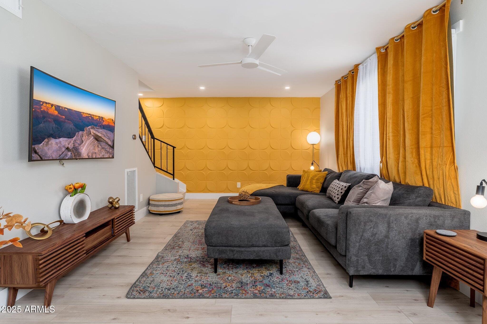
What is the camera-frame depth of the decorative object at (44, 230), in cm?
207.9
